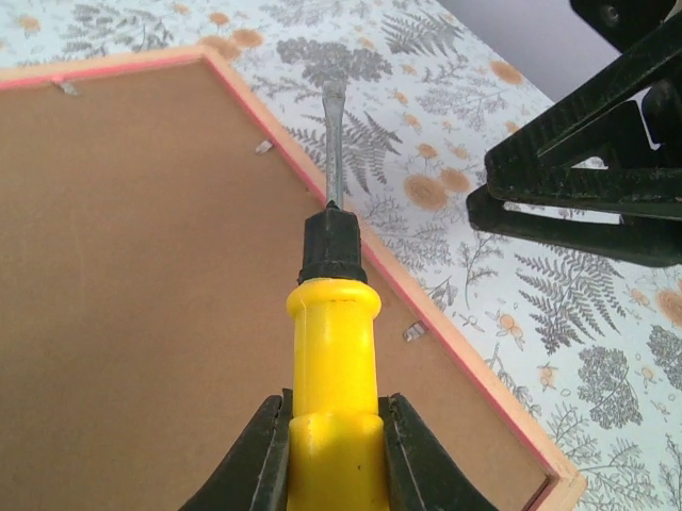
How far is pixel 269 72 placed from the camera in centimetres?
43.5

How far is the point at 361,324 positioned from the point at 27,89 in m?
0.347

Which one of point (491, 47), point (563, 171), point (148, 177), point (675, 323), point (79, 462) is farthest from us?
point (491, 47)

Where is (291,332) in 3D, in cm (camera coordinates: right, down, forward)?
(-3.0, 4.6, 27.4)

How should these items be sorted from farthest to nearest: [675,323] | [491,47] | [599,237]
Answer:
[491,47], [675,323], [599,237]

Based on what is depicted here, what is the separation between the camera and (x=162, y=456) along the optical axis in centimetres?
21.5

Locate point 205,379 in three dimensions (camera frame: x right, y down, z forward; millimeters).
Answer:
(-72, 66, 242)

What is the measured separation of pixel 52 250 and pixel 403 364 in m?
0.215

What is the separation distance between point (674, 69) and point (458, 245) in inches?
9.83

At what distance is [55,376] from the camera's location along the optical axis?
219 mm

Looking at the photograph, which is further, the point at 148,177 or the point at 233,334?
the point at 148,177

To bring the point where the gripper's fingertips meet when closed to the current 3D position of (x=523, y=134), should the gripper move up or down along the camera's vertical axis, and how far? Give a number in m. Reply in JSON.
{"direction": "up", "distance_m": 0.072}

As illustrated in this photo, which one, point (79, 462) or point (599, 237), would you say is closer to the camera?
point (599, 237)

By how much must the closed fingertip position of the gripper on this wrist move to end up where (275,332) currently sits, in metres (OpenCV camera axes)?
(-0.038, 0.011, 0.175)

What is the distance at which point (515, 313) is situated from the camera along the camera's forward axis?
1.166ft

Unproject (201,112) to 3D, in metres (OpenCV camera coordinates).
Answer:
(-0.109, -0.112, 0.358)

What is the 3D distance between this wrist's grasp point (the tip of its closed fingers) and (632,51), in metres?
0.131

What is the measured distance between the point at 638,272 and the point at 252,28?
17.57 inches

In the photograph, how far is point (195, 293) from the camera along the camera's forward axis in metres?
0.268

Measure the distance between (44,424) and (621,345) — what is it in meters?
0.396

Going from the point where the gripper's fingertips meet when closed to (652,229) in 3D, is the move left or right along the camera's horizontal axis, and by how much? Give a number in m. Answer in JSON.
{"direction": "right", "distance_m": 0.117}

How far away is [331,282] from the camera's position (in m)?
0.087

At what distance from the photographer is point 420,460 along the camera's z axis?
6.5cm

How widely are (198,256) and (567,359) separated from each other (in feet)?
0.900

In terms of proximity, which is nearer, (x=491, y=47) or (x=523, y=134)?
(x=523, y=134)

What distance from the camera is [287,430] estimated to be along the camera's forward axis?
74mm

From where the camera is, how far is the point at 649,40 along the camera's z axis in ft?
0.429
